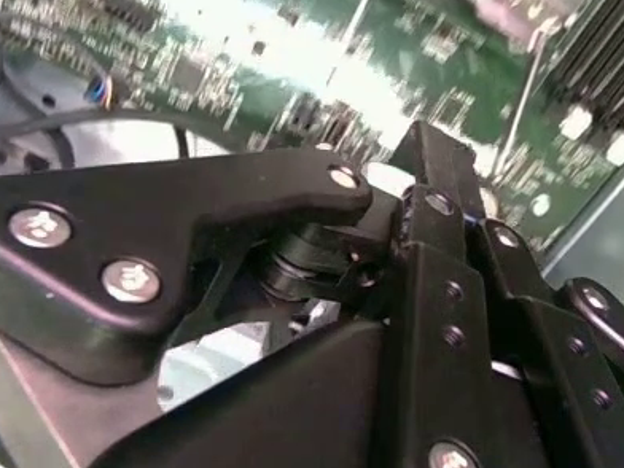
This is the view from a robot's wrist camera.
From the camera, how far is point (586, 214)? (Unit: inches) Approximately 9.8 in
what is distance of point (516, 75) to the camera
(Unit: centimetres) Approximately 22.5 cm
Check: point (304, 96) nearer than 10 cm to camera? No
